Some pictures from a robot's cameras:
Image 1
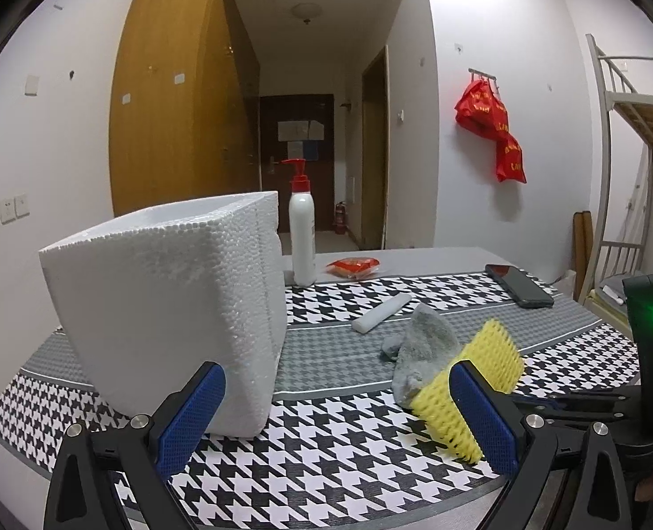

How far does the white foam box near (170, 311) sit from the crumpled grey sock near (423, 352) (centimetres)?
22.4cm
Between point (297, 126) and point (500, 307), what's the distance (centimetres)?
385.2cm
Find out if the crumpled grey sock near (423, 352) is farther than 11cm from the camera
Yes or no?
yes
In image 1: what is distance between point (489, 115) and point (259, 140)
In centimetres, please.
320.5cm
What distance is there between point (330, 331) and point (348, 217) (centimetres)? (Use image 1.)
346.6cm
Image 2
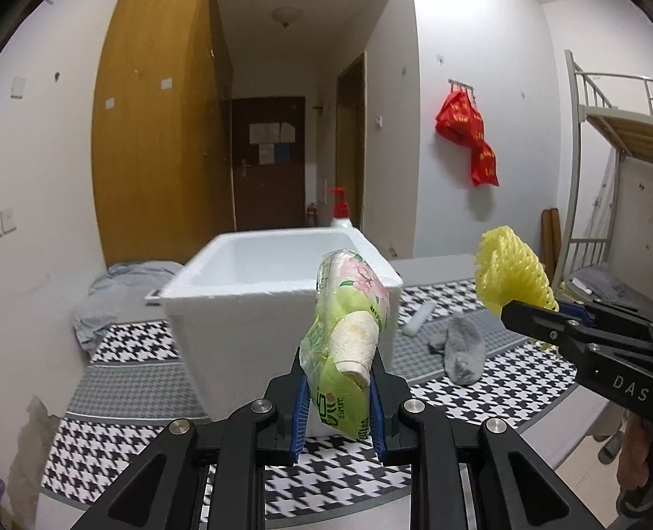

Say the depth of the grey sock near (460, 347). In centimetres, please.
33.6cm
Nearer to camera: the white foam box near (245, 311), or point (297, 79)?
the white foam box near (245, 311)
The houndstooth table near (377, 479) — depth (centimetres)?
18.2cm
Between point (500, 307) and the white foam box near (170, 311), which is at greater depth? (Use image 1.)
point (500, 307)
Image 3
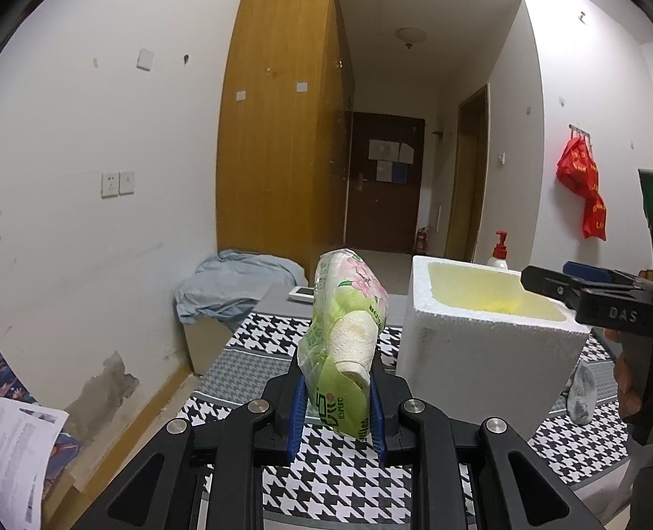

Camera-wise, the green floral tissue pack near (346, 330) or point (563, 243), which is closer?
the green floral tissue pack near (346, 330)
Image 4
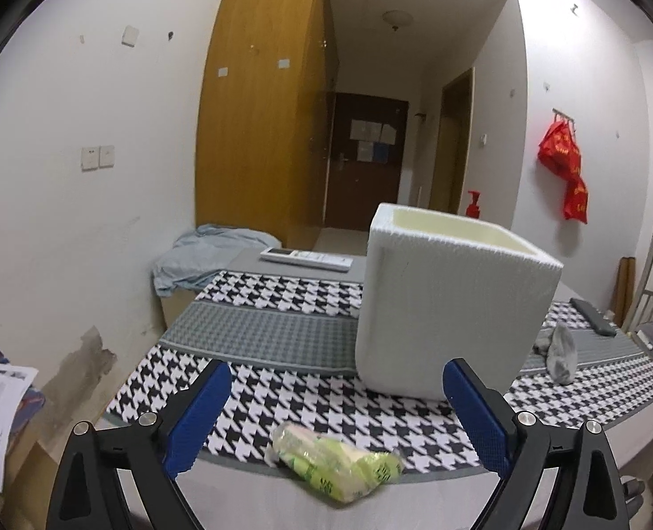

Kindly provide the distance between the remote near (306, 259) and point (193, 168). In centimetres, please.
128.1cm
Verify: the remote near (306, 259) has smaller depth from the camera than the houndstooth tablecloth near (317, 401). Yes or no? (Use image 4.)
no
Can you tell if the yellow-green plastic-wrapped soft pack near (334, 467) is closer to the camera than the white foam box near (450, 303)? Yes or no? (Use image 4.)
yes
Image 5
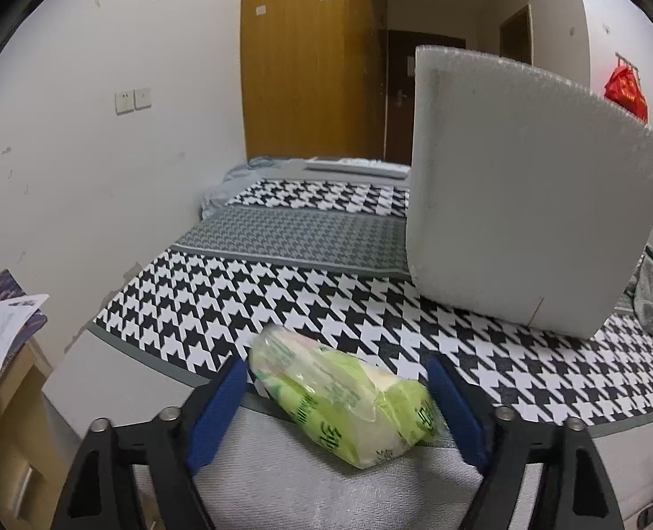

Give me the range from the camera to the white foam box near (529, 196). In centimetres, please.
11.5cm
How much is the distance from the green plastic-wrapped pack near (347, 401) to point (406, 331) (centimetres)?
8.2cm
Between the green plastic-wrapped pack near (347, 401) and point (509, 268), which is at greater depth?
point (509, 268)
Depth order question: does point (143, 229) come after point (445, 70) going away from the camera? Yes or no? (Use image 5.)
yes
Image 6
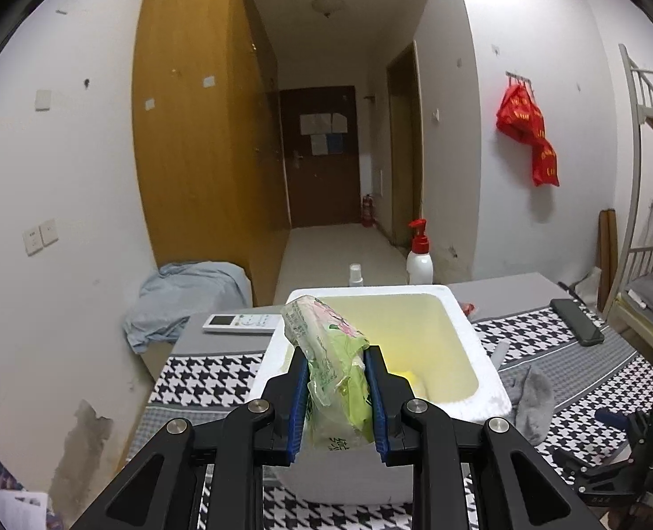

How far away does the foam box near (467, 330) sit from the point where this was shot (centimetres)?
20.7cm
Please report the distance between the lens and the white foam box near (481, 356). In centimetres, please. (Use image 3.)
18.5cm
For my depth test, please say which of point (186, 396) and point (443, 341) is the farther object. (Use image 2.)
point (443, 341)
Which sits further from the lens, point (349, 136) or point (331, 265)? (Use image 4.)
point (349, 136)
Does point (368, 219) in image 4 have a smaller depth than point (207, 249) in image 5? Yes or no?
no
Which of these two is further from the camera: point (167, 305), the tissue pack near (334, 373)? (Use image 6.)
point (167, 305)
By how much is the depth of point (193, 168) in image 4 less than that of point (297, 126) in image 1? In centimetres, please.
211.5cm
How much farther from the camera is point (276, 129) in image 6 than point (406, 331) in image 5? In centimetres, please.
293.3cm
